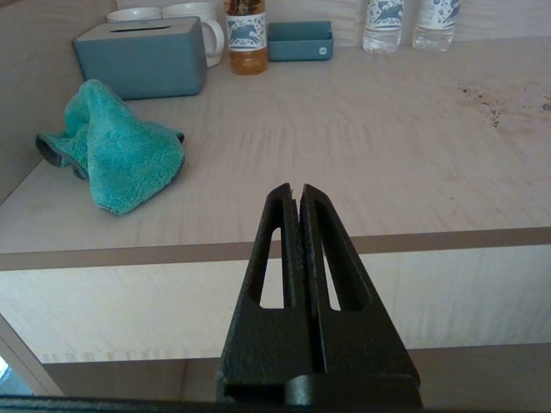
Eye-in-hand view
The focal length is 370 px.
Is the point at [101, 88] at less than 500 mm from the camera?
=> yes
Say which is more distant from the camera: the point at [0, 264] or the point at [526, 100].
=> the point at [526, 100]
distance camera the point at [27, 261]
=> approximately 299 mm
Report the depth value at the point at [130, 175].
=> approximately 329 mm
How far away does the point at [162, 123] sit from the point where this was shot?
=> approximately 480 mm
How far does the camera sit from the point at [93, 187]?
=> approximately 314 mm
